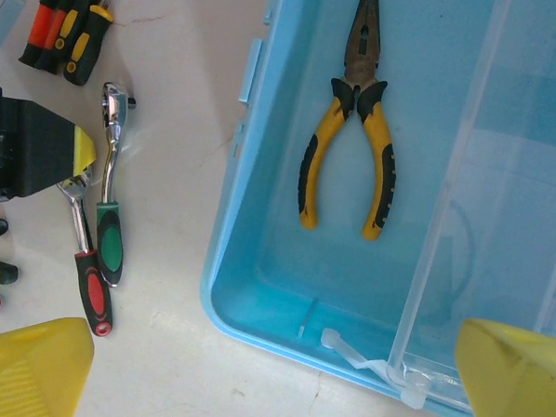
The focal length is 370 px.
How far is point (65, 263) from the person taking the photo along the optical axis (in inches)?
11.72

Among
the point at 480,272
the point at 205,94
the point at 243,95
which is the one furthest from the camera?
the point at 205,94

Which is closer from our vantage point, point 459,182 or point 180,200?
point 459,182

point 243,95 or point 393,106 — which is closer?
point 243,95

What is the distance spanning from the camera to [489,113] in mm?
218

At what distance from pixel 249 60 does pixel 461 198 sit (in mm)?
149

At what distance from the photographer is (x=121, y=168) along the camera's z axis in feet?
0.926

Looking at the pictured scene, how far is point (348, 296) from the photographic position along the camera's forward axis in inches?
9.49

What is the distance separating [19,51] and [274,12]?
25.5cm

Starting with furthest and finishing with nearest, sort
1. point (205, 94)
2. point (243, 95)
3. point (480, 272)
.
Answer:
1. point (205, 94)
2. point (480, 272)
3. point (243, 95)

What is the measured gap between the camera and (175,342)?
276 millimetres

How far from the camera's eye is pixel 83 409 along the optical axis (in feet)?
0.968

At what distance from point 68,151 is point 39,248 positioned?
112 millimetres

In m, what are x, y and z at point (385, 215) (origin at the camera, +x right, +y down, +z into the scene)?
(0.065, 0.004, 0.224)

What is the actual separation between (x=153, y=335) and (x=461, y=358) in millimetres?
243

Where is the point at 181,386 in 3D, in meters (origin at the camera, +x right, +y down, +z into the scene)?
(-0.074, 0.136, 0.277)

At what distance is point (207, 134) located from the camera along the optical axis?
0.264m

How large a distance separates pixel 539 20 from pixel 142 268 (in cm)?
30.6

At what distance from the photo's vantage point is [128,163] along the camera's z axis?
28.1cm

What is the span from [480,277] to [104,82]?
302 millimetres

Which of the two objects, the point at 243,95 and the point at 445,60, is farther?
the point at 445,60

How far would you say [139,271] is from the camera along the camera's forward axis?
28.1 centimetres

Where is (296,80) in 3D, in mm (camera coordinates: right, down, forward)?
(12, -83, 236)
